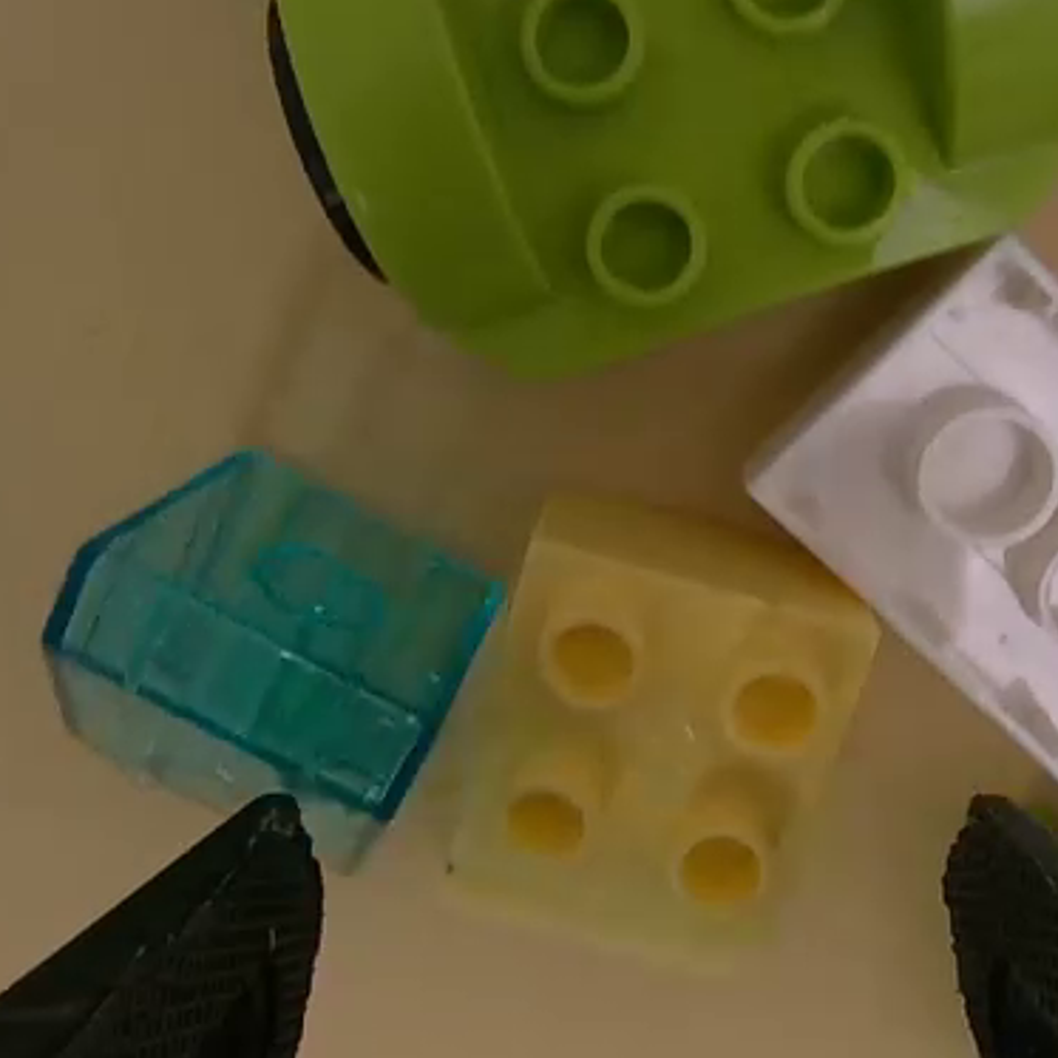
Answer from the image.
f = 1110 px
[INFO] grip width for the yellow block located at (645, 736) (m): 0.034
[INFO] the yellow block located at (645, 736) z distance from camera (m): 0.102
